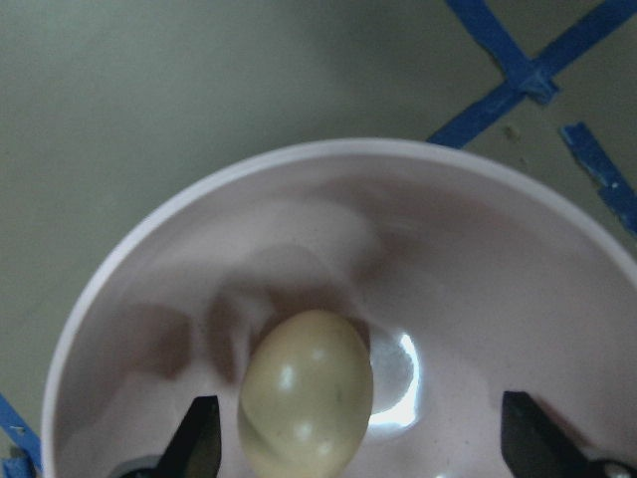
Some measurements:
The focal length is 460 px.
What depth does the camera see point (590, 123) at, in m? 0.160 metres or so.
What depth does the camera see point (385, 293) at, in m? 0.163 metres or so.
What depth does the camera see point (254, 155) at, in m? 0.169 metres or so.
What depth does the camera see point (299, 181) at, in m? 0.119 metres or so.
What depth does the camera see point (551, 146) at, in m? 0.161 metres or so.
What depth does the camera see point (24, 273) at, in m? 0.180 metres or so.
